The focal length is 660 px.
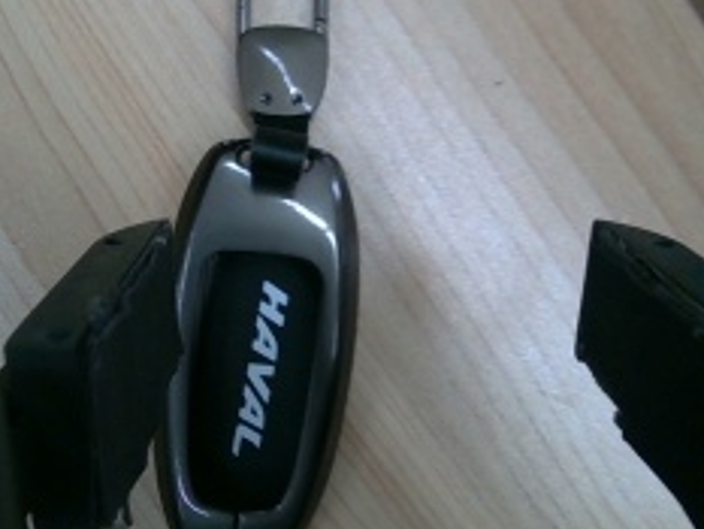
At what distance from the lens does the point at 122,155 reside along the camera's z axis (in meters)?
0.150

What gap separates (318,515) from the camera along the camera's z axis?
155 mm

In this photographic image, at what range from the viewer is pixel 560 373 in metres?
0.160

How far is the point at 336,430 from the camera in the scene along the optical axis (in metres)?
0.142

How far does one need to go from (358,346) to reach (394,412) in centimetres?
1.8

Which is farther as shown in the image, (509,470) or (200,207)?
(509,470)

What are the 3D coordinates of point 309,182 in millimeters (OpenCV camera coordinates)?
(-9, -17, 136)

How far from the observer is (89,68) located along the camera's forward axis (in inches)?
5.86

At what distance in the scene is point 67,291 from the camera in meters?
0.076

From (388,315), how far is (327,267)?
2.6cm

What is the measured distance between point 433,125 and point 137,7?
0.248 ft

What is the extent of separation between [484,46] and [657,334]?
0.319 feet

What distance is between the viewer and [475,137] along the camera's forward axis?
158 millimetres

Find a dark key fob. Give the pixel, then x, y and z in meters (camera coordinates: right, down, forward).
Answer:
[267, 364], at (-0.018, 0.021, 0.137)

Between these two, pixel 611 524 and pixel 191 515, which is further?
pixel 611 524

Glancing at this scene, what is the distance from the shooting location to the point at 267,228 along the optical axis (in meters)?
0.135

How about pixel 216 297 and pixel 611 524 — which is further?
pixel 611 524

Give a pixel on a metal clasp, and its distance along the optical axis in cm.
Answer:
(282, 7), 15.3 cm

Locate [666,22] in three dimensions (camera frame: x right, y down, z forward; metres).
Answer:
(0.078, -0.060, 0.162)
